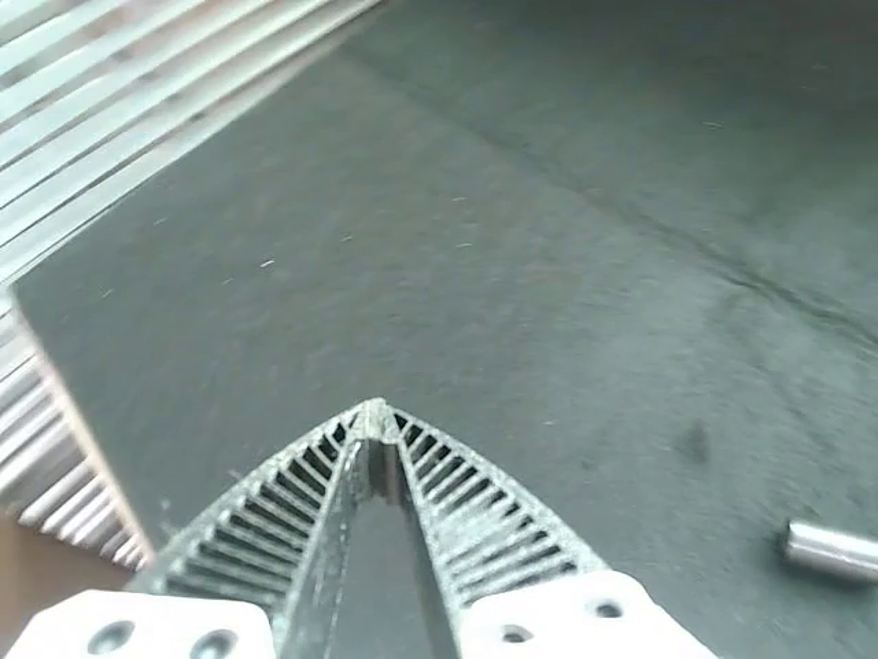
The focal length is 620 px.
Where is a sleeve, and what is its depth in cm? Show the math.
Position in the image: (830, 548)
Edges: (825, 574), (836, 530)
Apparent size = √((836 - 825)² + (574 - 530)²) = 45 px
Actual size ≈ 1.8 cm
Distance from the camera = focal length × actual size / apparent size = 620 × 1.8 / 45 = 24.8 cm
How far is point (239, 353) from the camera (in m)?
0.36
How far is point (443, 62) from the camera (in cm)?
48.4
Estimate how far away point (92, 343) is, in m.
0.38
